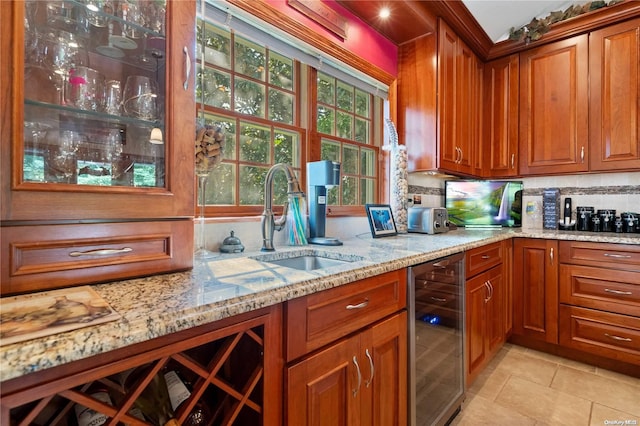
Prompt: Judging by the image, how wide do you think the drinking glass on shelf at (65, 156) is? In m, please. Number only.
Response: 0.07

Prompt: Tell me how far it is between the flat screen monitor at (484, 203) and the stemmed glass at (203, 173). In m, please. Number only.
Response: 2.33

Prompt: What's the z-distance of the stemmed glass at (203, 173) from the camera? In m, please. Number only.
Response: 1.43

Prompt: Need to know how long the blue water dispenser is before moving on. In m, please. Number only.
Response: 0.42

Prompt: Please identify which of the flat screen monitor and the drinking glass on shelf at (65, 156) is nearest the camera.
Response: drinking glass on shelf

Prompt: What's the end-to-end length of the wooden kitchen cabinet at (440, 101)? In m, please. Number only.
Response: 1.04

